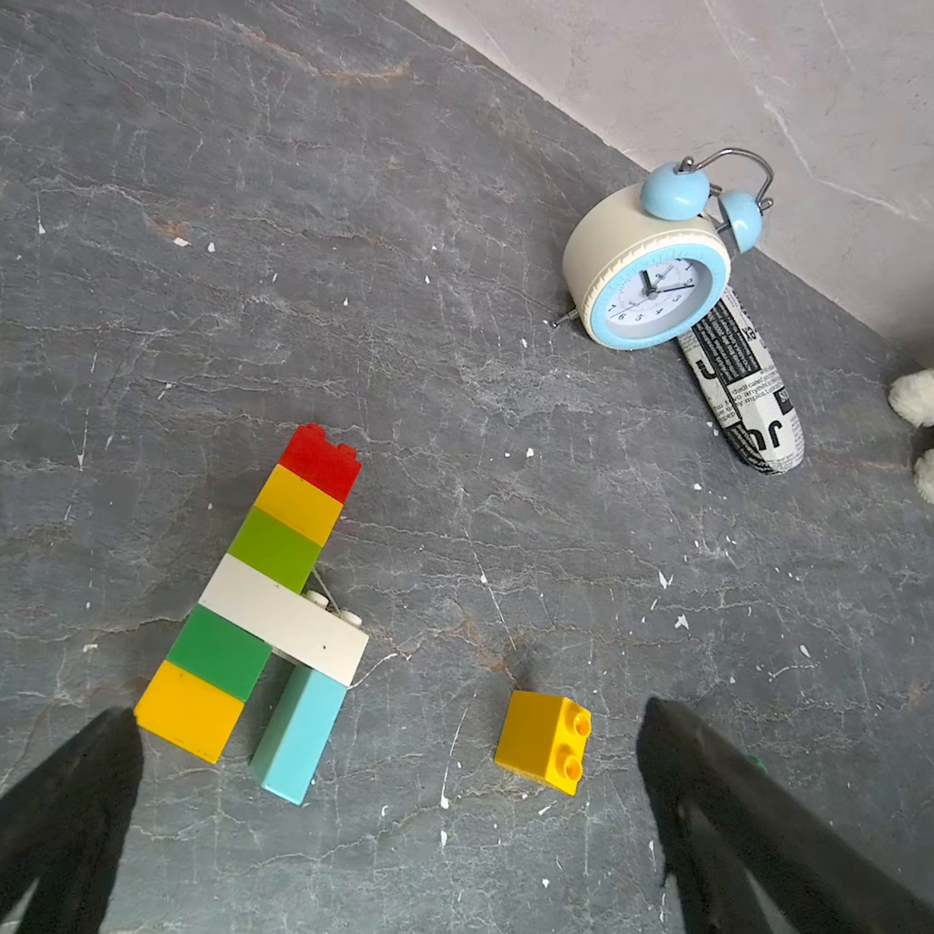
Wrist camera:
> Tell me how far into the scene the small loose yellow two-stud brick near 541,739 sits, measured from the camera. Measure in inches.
8.8 in from the camera.
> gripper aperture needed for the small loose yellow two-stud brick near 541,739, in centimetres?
Best guess: 3.8 cm.
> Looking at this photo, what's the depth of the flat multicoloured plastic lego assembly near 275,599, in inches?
7.7 in or so.
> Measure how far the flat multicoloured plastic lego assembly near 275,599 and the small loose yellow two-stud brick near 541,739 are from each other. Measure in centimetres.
Best guess: 12.8 cm.
